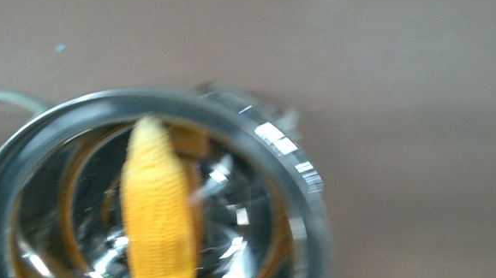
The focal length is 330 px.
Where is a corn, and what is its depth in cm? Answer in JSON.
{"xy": [161, 230], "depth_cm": 24.1}
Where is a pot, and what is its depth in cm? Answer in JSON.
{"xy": [306, 206], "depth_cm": 22.2}
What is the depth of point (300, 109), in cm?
31.8
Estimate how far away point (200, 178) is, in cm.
28.6
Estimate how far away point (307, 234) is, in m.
0.228
